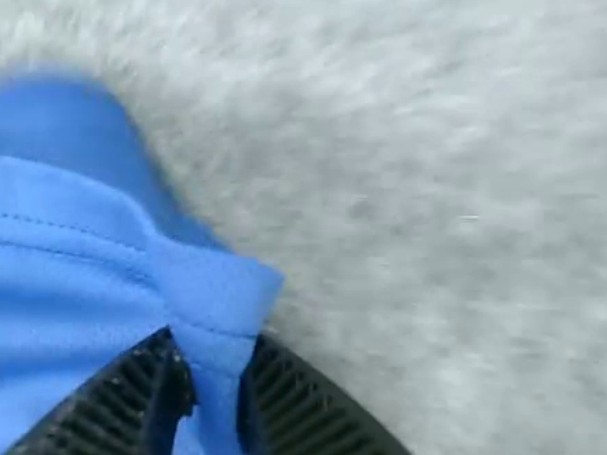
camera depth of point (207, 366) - 5 in.
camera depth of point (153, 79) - 6 in.
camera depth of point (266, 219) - 7 in.
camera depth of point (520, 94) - 7 in.
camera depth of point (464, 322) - 7 in.
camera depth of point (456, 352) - 7 in.
